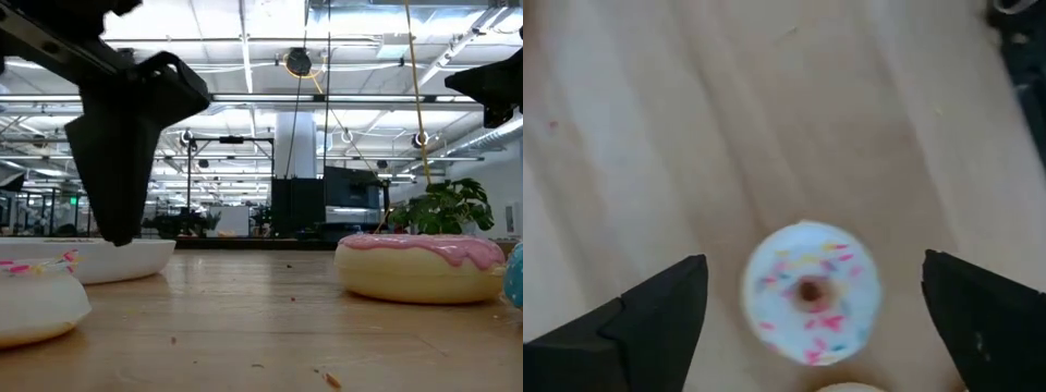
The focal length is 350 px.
- How far in the gripper's pointing direction does the white donut at x=811, y=292 lie beyond the fingertips?
- 0.010 metres
